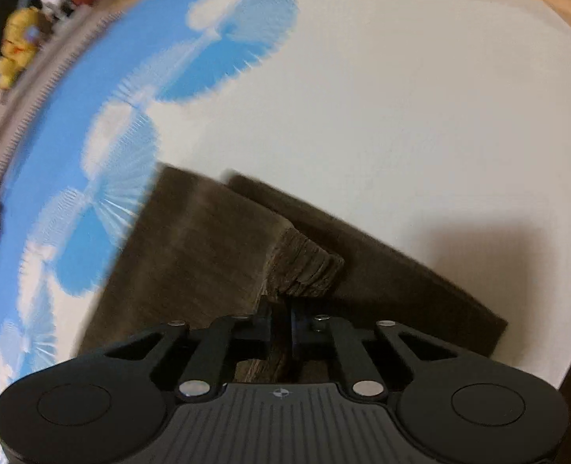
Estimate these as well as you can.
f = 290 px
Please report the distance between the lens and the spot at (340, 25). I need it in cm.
26.2
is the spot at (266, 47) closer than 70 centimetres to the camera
Yes
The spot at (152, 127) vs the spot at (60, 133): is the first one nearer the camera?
Yes
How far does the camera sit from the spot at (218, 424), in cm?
4.6
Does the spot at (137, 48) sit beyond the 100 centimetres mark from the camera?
No
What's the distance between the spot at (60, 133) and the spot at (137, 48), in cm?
25.4
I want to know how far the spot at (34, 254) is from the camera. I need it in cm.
37.5
